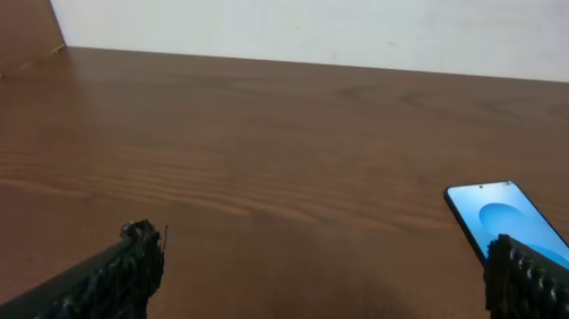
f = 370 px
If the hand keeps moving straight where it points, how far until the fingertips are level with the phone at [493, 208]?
I'd say 20 cm.
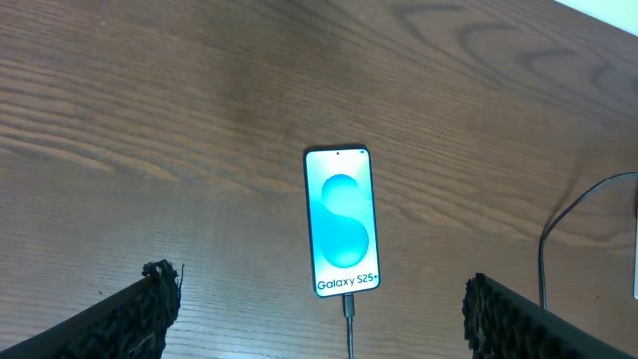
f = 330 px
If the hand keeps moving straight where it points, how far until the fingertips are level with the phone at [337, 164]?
I'd say 26 cm.
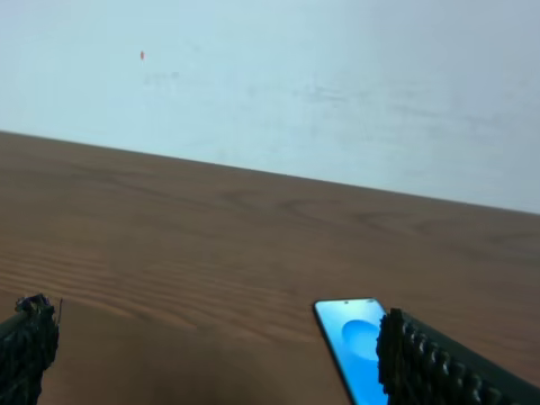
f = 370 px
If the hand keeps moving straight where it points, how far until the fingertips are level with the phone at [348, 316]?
I'd say 21 cm.
